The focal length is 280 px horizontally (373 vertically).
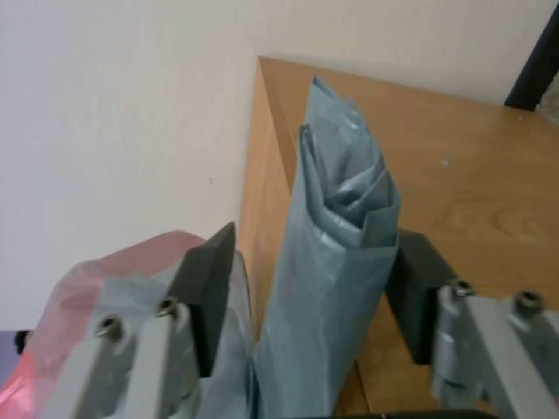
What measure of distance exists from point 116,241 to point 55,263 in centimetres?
9.9

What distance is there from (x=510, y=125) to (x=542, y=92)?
5.33 inches

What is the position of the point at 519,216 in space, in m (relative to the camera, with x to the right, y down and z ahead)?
(0.197, 0.005, 0.232)

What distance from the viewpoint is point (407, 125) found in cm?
30.7

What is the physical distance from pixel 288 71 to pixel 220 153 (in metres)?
0.132

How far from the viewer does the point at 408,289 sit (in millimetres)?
92

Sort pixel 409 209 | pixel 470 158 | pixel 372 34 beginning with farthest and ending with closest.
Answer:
pixel 372 34 > pixel 470 158 > pixel 409 209

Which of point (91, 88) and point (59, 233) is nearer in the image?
point (91, 88)

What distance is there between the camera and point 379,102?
1.105 feet

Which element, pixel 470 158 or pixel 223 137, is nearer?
pixel 470 158

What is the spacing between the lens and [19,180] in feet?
1.220

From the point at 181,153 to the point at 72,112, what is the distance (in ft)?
0.431

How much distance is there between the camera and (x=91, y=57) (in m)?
0.321

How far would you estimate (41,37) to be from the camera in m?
0.303

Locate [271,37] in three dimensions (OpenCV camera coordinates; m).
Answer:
(-0.010, -0.158, 0.350)

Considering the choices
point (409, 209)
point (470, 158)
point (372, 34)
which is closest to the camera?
point (409, 209)

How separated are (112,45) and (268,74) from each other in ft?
0.585

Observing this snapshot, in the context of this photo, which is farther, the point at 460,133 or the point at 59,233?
the point at 59,233

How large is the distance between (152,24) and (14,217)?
29.4cm

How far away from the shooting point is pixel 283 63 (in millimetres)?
358

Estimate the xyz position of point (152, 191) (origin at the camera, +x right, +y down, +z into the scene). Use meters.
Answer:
(-0.187, -0.019, 0.416)

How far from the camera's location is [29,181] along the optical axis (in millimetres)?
376

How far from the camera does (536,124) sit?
40.6 centimetres
